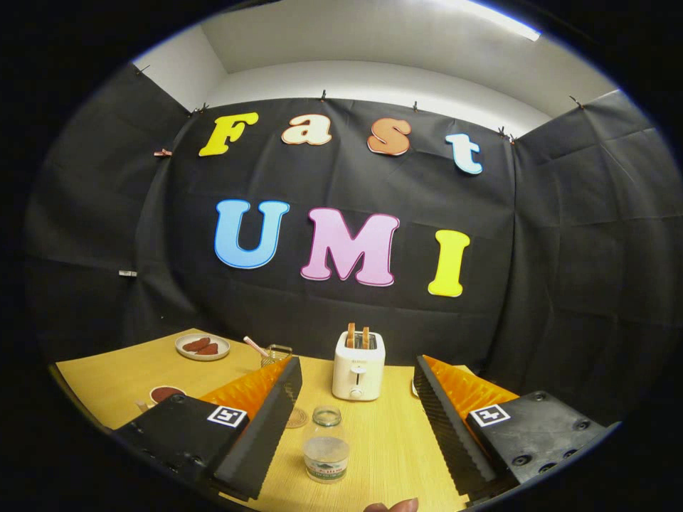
**Compute the depth of pixel (324, 171) in camera coordinates. Answer in mm. Number only.**
876

**Could you estimate how far pixel (511, 122) is from the camera? Answer in mm. Number only.**
890

**Find the distance between pixel (289, 129) and the camera. Answer in mm. Number only.**
908

**Say the depth of pixel (299, 197). Answer in mm. Number only.**
868

**which of pixel (484, 141) and pixel (220, 415) does the camera see from farther away**
pixel (484, 141)

**Where along the depth axis is pixel (283, 288), counting from the camera? Answer in mm. Number only.**
834

**Next, the distance between pixel (511, 122) and pixel (324, 171). Answer in mm. Number only.**
1214

